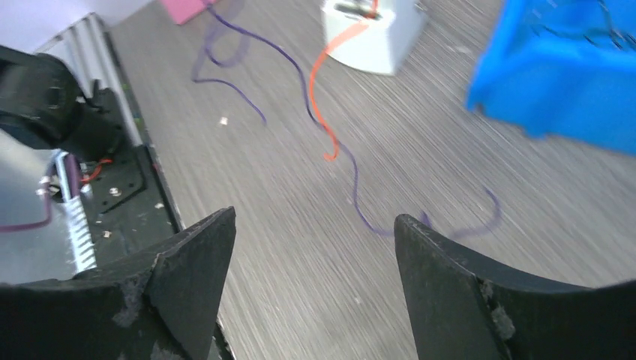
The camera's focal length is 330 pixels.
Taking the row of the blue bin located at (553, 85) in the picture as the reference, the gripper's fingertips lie below it.
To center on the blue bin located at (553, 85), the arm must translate right.
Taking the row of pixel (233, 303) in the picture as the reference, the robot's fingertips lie above it.
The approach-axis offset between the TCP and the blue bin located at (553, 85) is 128 mm.
